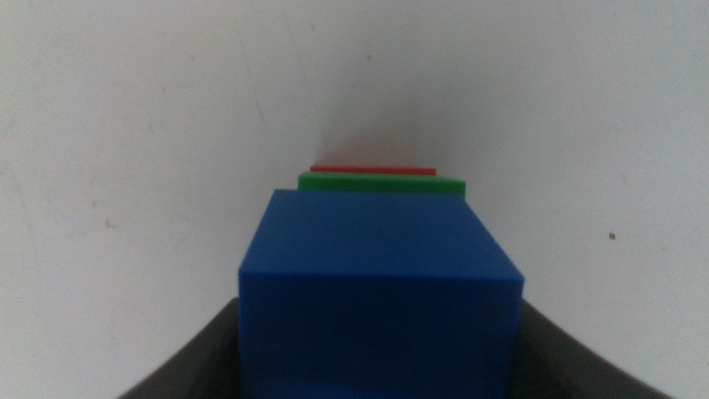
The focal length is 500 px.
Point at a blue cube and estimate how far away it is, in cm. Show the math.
Position in the image: (380, 277)
Edge pixels: (239, 294), (521, 294)
Size in pixels = 521 − 239 = 282 px
Real size ≈ 5.9 cm
Distance = focal length × real size / size in pixels = 500 × 5.9 / 282 = 10.5 cm
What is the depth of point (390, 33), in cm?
23.4
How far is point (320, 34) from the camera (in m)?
0.232
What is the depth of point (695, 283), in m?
0.254
